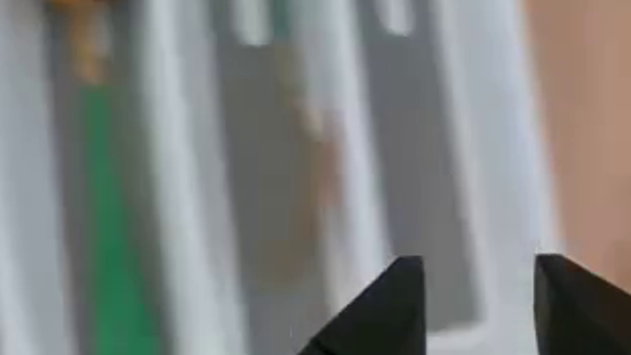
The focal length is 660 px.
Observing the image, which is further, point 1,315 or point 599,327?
point 1,315

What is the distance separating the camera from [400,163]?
0.271m

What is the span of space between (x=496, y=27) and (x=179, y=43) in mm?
119

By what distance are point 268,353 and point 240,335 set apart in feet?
0.043

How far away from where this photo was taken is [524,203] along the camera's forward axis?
245 millimetres

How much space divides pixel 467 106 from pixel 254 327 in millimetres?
122

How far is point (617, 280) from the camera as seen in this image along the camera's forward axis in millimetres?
277

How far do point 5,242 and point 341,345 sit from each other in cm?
20.7

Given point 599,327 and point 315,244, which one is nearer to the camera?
point 599,327

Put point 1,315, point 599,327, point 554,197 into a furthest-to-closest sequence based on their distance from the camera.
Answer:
point 554,197
point 1,315
point 599,327

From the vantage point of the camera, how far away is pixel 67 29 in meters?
0.259

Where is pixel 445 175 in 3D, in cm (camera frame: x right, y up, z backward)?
(5.4, 0.1, -27.1)

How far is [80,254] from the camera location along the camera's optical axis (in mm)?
256

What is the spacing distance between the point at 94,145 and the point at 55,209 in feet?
0.088

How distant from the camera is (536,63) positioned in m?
0.284

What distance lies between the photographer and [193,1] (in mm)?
264

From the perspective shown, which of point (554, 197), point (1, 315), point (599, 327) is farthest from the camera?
point (554, 197)

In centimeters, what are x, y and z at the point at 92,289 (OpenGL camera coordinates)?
(-7.9, -4.1, -25.5)

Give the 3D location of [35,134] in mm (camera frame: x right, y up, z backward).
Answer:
(-99, 15, -256)

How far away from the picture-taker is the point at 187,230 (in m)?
0.252

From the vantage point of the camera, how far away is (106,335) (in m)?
0.254

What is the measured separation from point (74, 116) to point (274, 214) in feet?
0.265

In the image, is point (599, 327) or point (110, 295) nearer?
point (599, 327)
